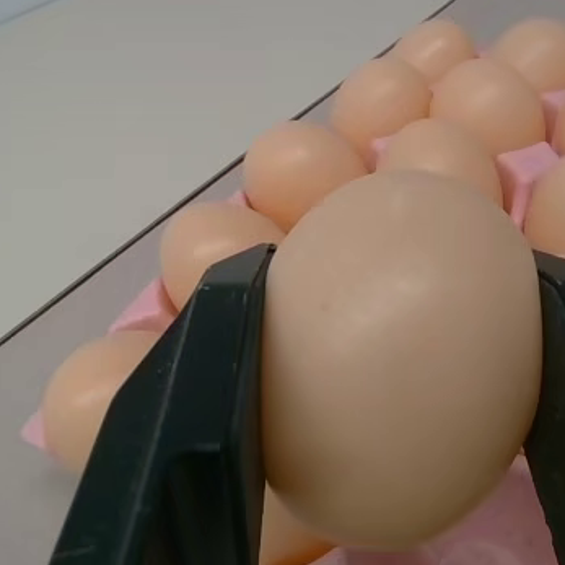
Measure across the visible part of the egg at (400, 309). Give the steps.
True size ≈ 4.9 cm
Opposite edges: (400, 171), (400, 549)
Size in pixels = 549 - 171 = 378 px
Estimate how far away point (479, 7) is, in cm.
38.0
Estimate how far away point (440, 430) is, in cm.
7.2
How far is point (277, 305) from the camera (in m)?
0.080
